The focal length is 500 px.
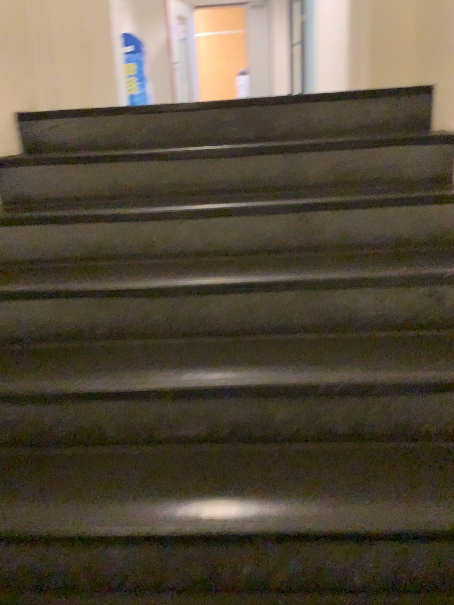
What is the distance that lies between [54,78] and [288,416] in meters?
1.84

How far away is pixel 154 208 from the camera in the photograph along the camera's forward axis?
5.39ft

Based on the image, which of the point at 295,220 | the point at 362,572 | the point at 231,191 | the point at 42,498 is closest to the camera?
the point at 362,572

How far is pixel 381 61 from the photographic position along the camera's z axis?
2146mm

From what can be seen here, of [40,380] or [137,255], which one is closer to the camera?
[40,380]

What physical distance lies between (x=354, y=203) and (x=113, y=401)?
3.23ft

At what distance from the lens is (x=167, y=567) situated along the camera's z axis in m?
1.02

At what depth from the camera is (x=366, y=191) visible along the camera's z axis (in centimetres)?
175

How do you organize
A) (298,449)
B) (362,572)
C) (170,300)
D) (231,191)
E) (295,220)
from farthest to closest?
(231,191) > (295,220) > (170,300) > (298,449) > (362,572)

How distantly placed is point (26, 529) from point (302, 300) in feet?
2.79

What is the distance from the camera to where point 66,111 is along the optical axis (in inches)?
82.6

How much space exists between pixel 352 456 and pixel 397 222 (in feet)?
2.51

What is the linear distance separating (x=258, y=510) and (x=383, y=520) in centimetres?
24

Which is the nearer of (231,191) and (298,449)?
(298,449)

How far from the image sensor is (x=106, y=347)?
141cm

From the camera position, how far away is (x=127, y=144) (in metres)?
2.05

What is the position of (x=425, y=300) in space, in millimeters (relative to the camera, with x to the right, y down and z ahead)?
(547, 12, 1377)

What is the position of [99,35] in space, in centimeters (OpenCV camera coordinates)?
(-58, -120, 232)

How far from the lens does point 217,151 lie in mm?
1812

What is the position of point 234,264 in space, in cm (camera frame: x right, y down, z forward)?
(2, -9, 152)

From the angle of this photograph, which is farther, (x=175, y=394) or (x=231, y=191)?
(x=231, y=191)

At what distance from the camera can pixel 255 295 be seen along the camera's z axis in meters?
1.39

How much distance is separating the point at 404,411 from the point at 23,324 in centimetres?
107
